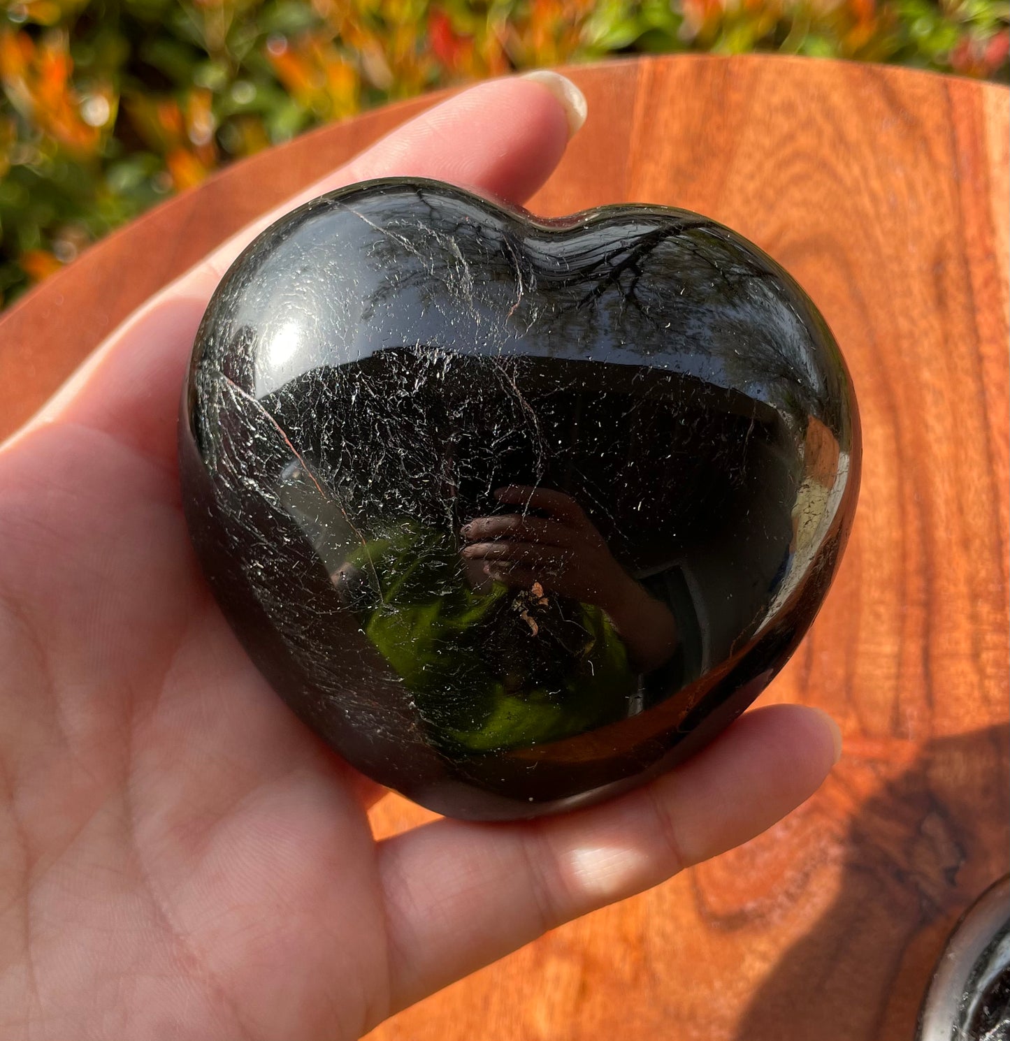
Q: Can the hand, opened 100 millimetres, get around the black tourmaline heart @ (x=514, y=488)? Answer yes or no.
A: Yes
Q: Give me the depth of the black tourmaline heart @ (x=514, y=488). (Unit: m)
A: ~0.205 metres
